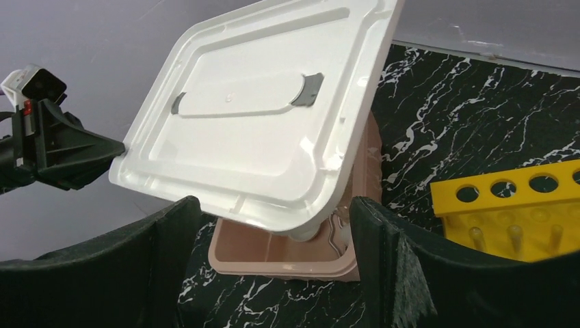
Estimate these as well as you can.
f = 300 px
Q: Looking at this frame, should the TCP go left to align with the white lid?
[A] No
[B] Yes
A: [B]
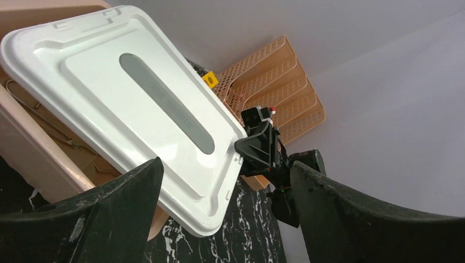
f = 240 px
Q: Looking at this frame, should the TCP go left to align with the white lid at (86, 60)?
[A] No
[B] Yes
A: [B]
